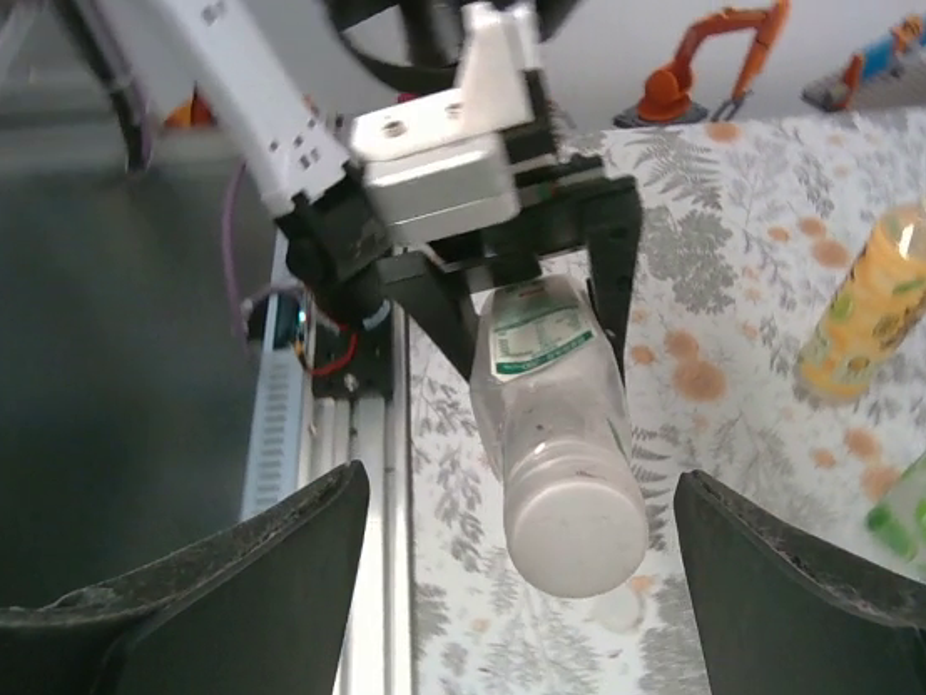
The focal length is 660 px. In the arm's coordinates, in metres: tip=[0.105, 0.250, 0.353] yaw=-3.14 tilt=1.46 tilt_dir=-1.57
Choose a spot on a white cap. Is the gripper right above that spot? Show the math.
White cap: pixel (575, 522)
Going straight down, the gripper lands at: (516, 543)
Error right in the image ≈ 0.016 m
Error up in the image ≈ 0.004 m
Image right, in the arm's axes = (cos(yaw), sin(yaw)) = (cos(-3.14), sin(-3.14)) = (-1.000, -0.002)
Image up, in the arm's axes = (-sin(yaw), cos(yaw)) = (0.002, -1.000)
Move = error right × image right + error up × image up = 0.016 × (-1.000, -0.002) + 0.004 × (0.002, -1.000) = (-0.016, -0.004) m
Goal = tip + move = (0.105, 0.250) + (-0.016, -0.004) = (0.089, 0.246) m
Distance to move = √((-0.016)² + (-0.004)²) = 0.016 m
Lined up (within 0.02 m)? 0.016 < 0.02, so yes
